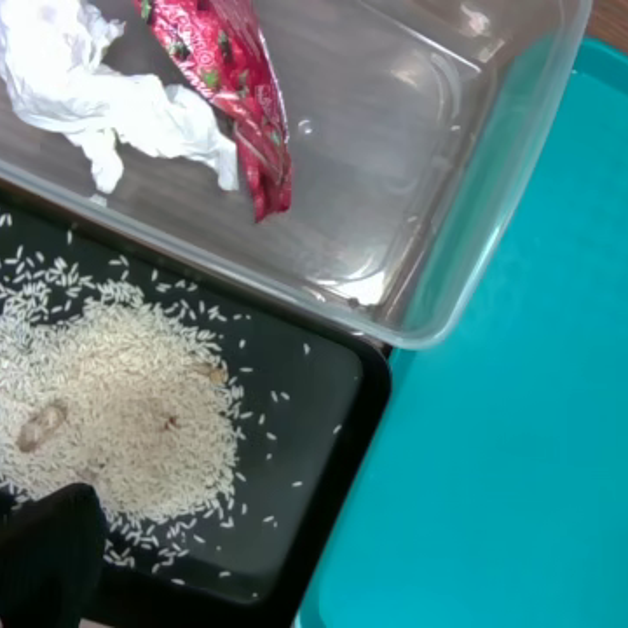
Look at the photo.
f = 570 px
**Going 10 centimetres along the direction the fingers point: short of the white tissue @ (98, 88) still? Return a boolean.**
True

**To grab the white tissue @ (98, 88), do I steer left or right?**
Left

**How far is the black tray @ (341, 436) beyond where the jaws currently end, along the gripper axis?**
~202 millimetres

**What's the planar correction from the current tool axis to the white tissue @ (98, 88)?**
Left by 134 millimetres and up by 52 millimetres

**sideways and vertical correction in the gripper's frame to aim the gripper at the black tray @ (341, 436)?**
Left by 22 millimetres and down by 142 millimetres

